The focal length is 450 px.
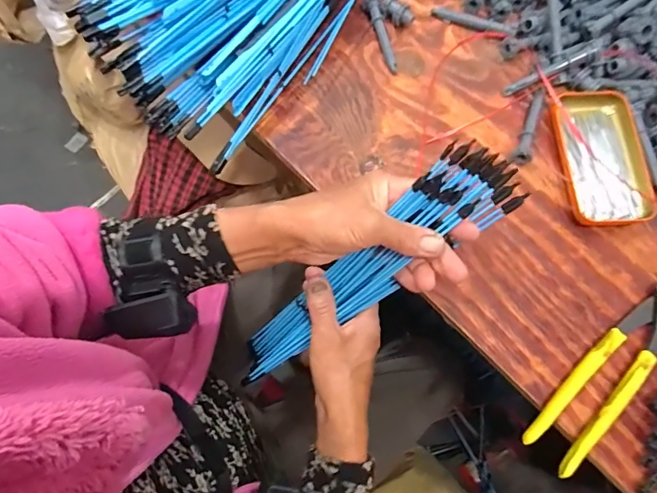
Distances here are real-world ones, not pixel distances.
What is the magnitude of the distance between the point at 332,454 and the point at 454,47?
1.496ft

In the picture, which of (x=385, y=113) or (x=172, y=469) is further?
(x=385, y=113)

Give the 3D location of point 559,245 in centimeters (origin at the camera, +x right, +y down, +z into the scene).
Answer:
(22.8, 0.0, 44.5)

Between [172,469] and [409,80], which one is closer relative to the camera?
[172,469]

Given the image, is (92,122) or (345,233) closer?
(345,233)

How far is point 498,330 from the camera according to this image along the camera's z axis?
1.360 feet

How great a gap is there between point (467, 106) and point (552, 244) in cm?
17.5

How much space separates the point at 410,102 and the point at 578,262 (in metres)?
0.24

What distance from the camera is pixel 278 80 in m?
0.49

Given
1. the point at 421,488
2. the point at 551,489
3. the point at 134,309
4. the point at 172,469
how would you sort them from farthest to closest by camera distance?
the point at 551,489
the point at 421,488
the point at 134,309
the point at 172,469

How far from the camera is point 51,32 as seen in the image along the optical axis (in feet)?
3.28

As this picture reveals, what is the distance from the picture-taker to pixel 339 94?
49.8 cm

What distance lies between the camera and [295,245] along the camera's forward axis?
1.148ft

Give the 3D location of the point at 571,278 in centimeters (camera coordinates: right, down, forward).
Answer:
(23.4, 3.1, 43.3)

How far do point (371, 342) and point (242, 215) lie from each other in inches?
6.24

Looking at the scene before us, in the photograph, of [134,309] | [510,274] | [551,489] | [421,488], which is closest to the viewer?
[134,309]

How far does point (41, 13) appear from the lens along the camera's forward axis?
96.5 cm

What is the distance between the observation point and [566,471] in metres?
0.37

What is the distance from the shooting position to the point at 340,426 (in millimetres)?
363

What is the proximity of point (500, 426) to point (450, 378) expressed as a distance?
0.54m

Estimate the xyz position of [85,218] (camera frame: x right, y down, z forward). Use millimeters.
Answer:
(-196, -22, 357)

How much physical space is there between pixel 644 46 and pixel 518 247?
0.27 meters

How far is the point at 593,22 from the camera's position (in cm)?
50.5
